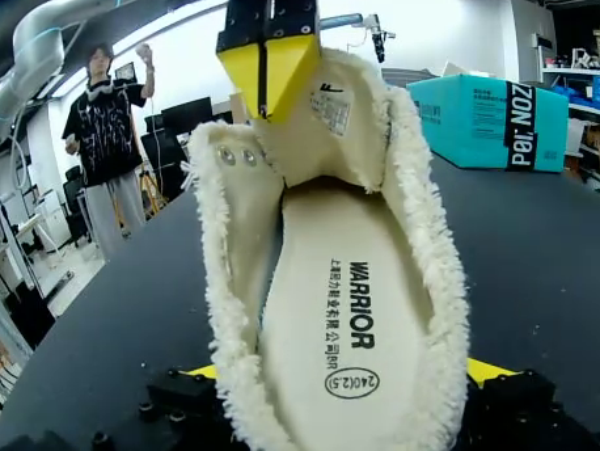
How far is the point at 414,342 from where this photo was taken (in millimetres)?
76

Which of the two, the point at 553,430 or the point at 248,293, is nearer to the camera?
the point at 553,430

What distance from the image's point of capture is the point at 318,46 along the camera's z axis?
0.10 metres

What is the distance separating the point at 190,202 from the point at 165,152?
225.1 cm

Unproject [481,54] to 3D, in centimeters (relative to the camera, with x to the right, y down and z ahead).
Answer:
(211.3, -227.3, 241.8)

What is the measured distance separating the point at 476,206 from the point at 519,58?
372.0cm

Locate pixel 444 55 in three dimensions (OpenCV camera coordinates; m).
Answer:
(1.625, -2.155, 2.564)

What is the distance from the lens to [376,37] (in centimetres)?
145.5

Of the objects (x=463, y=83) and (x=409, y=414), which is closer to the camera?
(x=409, y=414)

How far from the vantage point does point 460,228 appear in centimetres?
19.8

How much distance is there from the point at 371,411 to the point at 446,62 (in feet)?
12.11

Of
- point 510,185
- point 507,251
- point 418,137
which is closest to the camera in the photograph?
point 418,137

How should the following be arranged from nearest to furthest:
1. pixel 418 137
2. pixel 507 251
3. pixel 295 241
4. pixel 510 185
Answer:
pixel 418 137 → pixel 295 241 → pixel 507 251 → pixel 510 185

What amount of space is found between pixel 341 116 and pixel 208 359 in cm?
13.6

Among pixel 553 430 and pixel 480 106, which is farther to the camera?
pixel 480 106

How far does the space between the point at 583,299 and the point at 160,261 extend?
33.6cm

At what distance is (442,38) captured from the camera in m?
2.47

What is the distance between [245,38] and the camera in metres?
0.10

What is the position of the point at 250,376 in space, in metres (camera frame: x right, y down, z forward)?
(-0.014, 0.038, 0.063)

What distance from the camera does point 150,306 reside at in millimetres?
176

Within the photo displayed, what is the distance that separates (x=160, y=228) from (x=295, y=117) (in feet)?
0.89

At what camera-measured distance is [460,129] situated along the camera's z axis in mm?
333

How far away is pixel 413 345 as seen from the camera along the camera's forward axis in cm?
7.5
